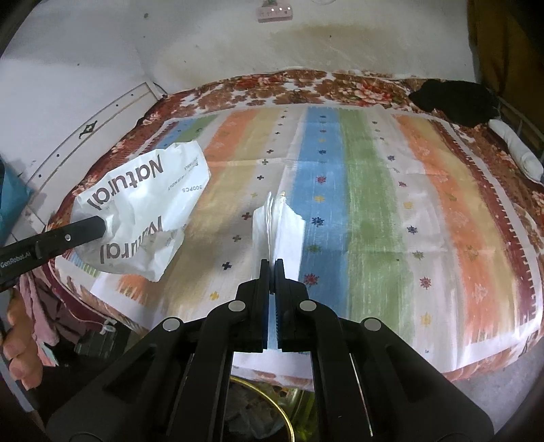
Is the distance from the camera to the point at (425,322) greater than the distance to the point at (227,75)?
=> no
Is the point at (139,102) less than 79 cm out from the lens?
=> no
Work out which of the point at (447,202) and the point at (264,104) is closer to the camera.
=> point at (447,202)
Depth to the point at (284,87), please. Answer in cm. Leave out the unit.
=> 90.4
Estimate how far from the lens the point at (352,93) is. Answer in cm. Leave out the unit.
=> 78.1
